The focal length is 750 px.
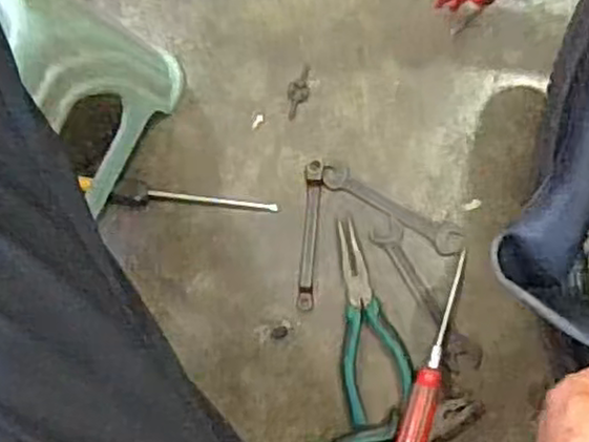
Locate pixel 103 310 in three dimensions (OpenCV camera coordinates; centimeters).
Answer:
(-10.8, 5.1, 42.7)

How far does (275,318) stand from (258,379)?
0.061 metres

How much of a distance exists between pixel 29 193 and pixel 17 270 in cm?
5.2

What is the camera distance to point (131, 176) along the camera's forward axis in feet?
2.371

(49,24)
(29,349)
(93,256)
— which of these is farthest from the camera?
(49,24)

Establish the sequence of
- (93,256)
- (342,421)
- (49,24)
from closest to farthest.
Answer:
(93,256), (49,24), (342,421)

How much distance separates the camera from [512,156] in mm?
703

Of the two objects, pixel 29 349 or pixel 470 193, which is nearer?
pixel 29 349

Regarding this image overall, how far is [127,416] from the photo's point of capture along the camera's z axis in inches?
15.61

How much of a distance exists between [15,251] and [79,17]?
0.741ft

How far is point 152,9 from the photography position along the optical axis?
750mm

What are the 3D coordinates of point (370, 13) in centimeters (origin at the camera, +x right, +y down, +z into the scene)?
(7.4, -19.9, 73.4)

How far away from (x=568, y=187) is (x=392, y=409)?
0.274 meters

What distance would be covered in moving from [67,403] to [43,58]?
27.1cm

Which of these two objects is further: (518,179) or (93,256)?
(518,179)

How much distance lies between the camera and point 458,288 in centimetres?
69.5

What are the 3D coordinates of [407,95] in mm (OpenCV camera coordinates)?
(109, -120, 724)

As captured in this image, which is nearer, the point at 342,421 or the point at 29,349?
the point at 29,349

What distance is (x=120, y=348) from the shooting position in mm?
418

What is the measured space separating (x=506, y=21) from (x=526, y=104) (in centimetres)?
8.2

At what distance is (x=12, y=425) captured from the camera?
14.83 inches

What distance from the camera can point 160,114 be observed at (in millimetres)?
714

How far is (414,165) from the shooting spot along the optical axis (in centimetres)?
71.6
